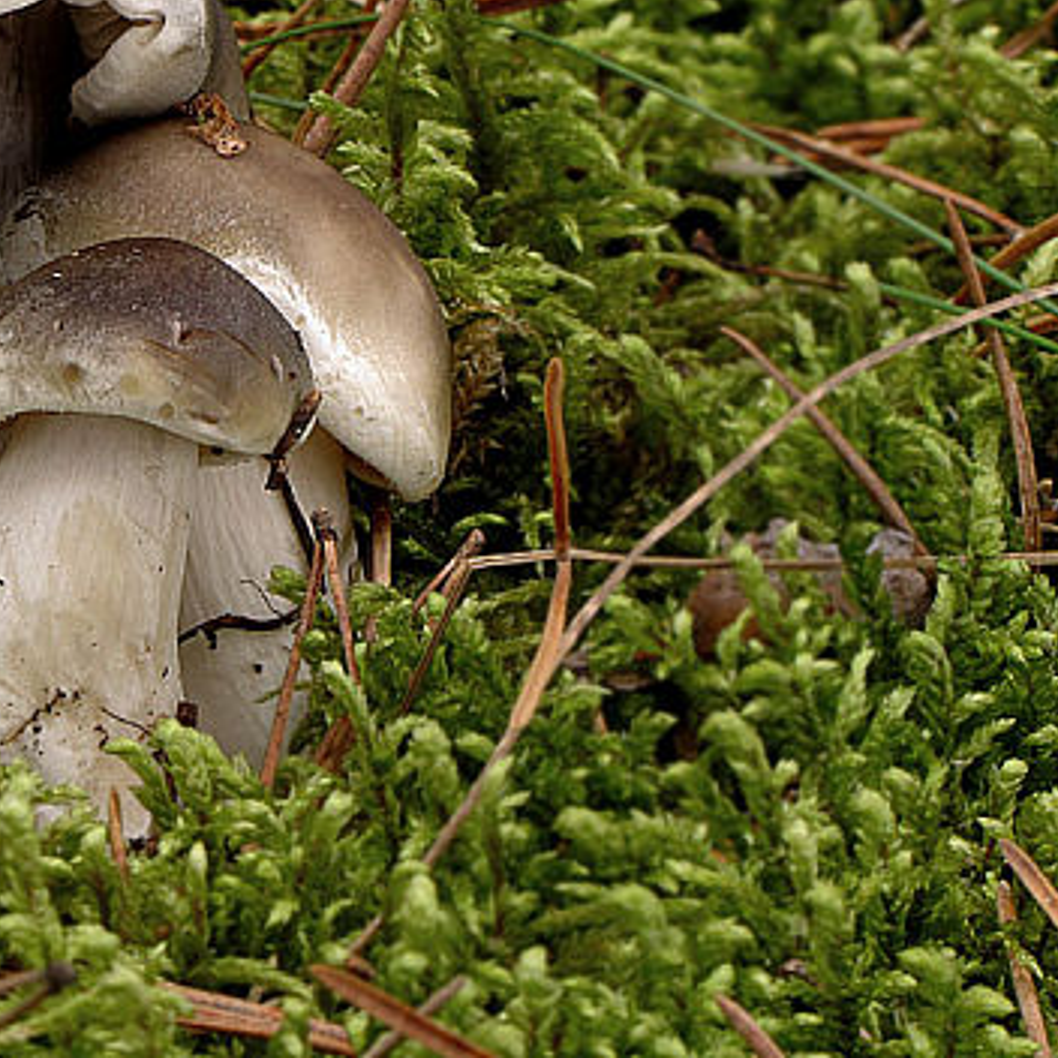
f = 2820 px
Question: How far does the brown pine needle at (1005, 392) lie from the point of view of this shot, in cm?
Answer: 34.3 centimeters

